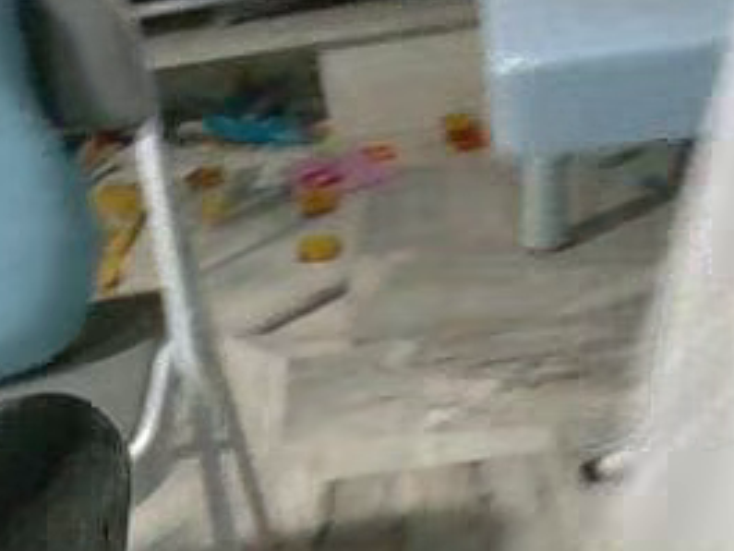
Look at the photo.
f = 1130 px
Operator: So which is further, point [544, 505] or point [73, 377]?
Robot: Point [544, 505]
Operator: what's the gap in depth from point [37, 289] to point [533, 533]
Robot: Approx. 0.311 meters
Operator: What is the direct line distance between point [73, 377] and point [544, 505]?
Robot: Approx. 0.609 meters
